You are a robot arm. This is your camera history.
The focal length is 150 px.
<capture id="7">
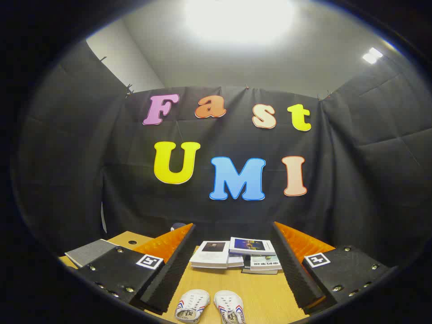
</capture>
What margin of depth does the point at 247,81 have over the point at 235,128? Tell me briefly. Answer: Looks like 140 cm.
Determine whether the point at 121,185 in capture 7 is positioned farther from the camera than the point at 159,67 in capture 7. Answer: no
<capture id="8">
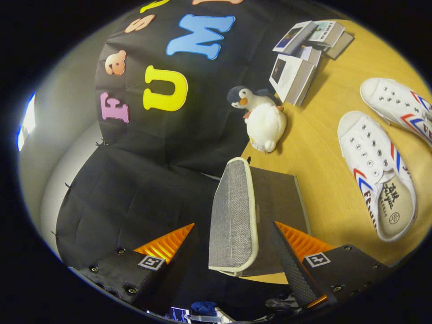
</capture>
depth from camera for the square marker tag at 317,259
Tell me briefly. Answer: Looks like 5 cm.
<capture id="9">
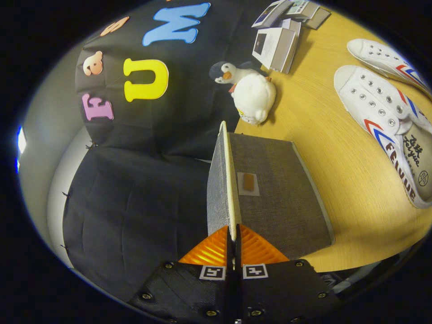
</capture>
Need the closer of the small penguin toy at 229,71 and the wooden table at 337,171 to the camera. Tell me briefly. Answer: It's the wooden table.
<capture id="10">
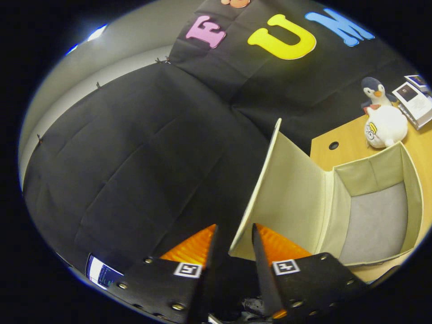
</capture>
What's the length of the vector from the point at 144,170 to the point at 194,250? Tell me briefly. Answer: Somewhere around 56 cm.
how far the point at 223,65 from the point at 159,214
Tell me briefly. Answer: Estimated: 98 cm.
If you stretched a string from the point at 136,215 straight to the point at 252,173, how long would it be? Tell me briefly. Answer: Best guess: 67 cm.
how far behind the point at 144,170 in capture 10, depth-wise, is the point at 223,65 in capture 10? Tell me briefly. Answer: 16 cm farther.
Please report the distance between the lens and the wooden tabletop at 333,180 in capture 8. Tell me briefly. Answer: It's 23 cm away.
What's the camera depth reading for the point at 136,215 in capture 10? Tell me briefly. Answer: Roughly 49 cm.
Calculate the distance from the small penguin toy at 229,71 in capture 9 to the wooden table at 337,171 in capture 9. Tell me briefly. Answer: Roughly 48 cm in a straight line.
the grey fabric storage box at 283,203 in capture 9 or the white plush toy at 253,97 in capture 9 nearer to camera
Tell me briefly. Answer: The grey fabric storage box is in front.
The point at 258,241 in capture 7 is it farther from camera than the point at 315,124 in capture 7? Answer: no
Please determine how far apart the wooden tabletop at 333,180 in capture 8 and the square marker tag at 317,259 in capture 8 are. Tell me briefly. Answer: That's roughly 24 cm.
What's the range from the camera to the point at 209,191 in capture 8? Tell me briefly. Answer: 110 cm or so.
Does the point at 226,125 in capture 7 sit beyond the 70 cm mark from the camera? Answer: yes
